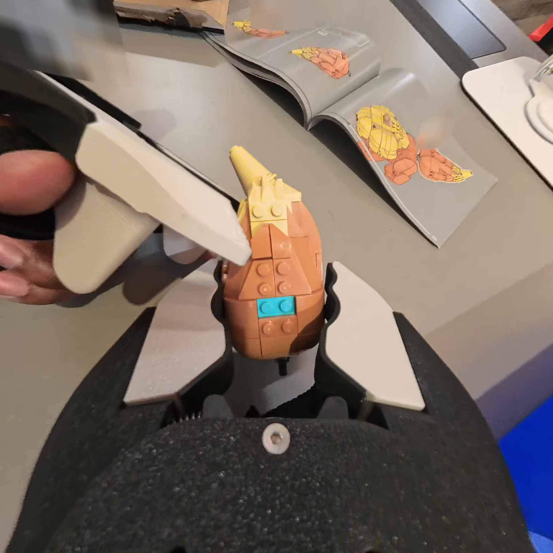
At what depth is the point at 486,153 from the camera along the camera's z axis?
27.0 centimetres

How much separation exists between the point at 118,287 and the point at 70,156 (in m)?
0.128

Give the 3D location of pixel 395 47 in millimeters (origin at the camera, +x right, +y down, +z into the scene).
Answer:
(158, -303, 307)

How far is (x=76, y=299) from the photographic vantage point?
16.5 centimetres

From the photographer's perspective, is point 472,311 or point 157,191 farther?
point 472,311

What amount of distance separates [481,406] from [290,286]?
0.202 meters

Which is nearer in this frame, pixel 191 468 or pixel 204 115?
pixel 191 468

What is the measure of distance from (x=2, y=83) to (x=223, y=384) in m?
0.101

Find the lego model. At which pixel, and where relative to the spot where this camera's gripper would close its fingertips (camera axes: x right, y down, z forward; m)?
(274, 299), offset (-0.001, 0.018, -0.048)

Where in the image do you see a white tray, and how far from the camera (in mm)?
[502, 98], 299 mm

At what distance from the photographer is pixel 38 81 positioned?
6.1cm

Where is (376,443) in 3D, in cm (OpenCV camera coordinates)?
(2.1, 3.6, 5.0)

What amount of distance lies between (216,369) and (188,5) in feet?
1.289

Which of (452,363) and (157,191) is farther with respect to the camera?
(452,363)

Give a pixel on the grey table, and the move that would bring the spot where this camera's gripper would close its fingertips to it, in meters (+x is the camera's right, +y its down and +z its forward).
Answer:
[389,284], offset (0.099, 0.015, 0.058)

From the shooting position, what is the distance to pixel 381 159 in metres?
0.220

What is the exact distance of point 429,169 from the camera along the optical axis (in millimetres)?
240

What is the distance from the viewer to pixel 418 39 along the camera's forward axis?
0.320m

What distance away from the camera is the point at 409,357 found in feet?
0.240

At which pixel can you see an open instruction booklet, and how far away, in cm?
[374,125], 22.1 cm

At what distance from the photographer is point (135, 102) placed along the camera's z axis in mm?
224
